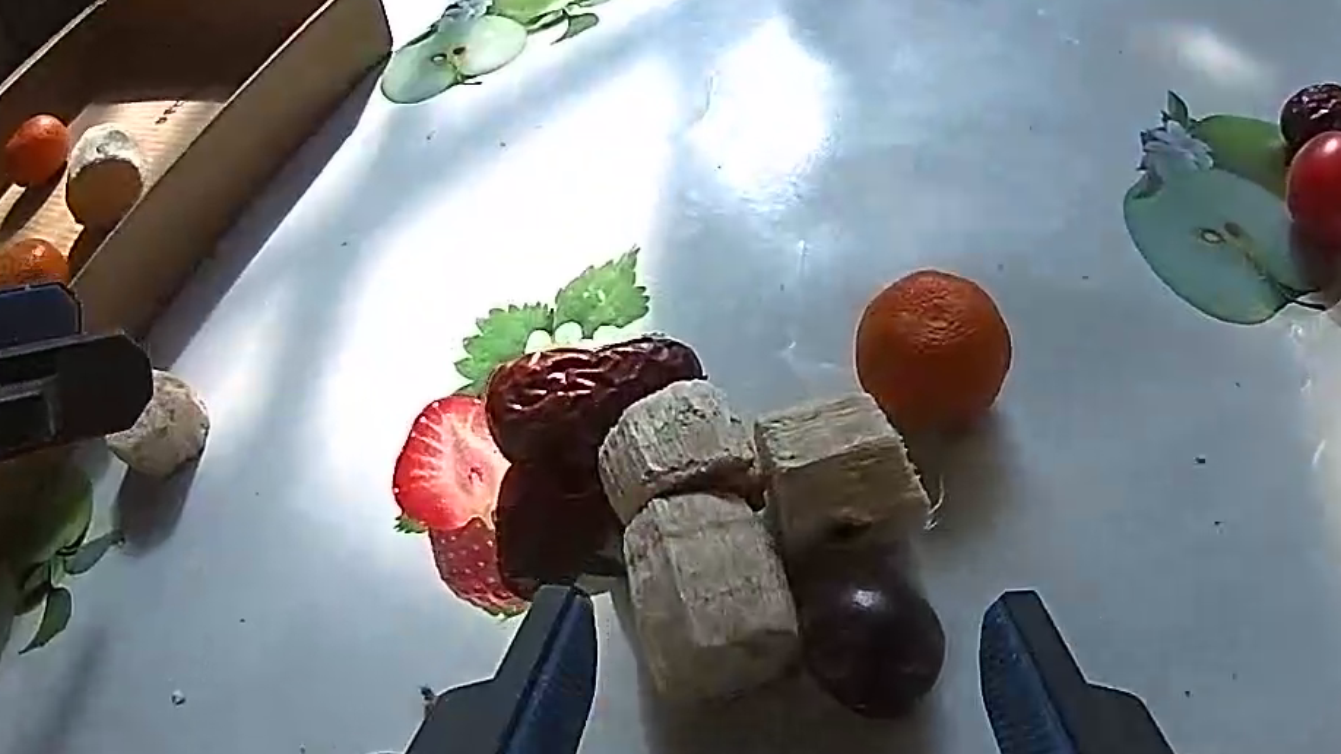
**Question:** If this shot were displayed unmirrored, unlike a selfie preview, is the dark plum on the right or left of the cherry tomato seen at <1338, 187>?
[A] left
[B] right
**Answer:** A

**Question:** Filling the blank in 'the dark plum is to the ___ of the cherry tomato seen at <1338, 187>', which word makes it false, left or right?
[A] left
[B] right
**Answer:** B

**Question:** To set a cup down as far from the fruit-print cloth seen at <1308, 607> as possible, which side of the image should it go on, left or right?
[A] right
[B] left
**Answer:** B

**Question:** If the robot grabbed at the view's centre and missed the fruit-print cloth seen at <1308, 607>, on which side of the fruit-print cloth seen at <1308, 607> did that attempt land, right or left?
[A] left
[B] right
**Answer:** A

